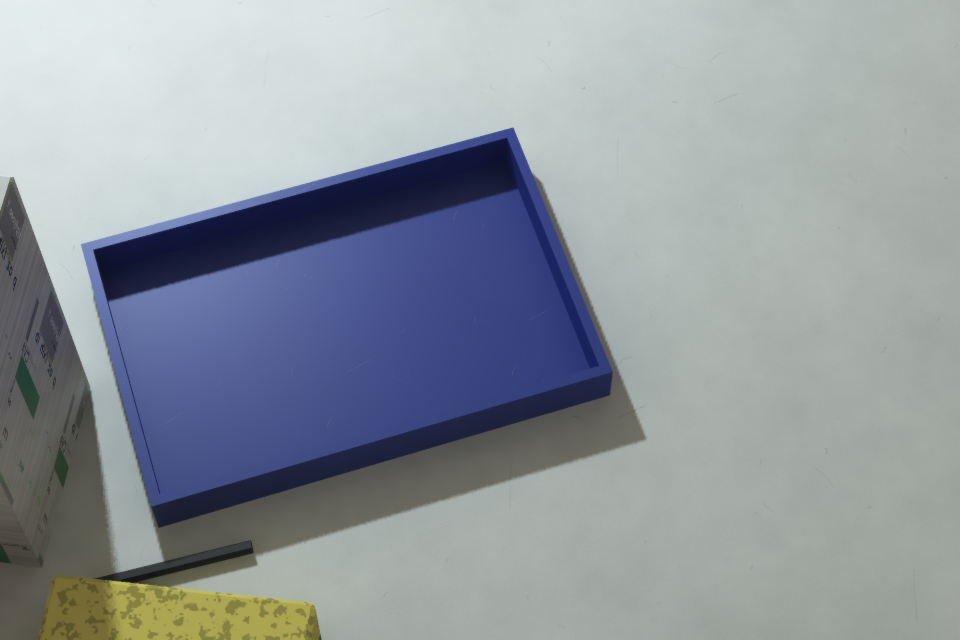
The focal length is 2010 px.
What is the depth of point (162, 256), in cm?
92.1
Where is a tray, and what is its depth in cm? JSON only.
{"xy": [342, 325], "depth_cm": 90.3}
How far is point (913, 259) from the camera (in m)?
0.92
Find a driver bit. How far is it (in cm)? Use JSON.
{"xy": [182, 563], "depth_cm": 84.4}
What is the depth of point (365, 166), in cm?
94.9
